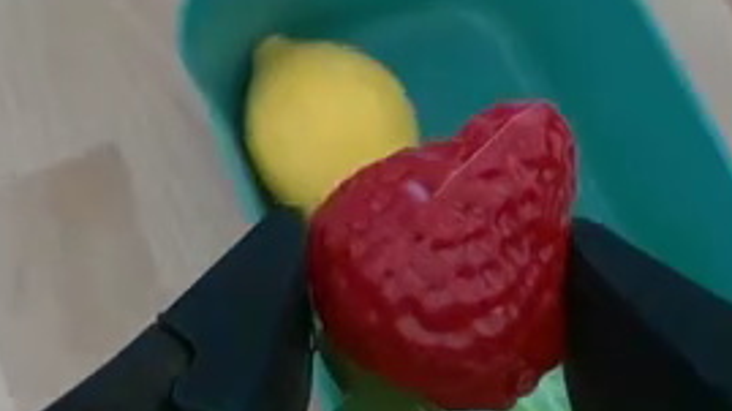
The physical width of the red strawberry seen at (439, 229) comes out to 2.8 centimeters.
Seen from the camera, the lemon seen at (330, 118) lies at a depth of 21.3 centimeters.
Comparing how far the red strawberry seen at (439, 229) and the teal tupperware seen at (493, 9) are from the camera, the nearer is the red strawberry.
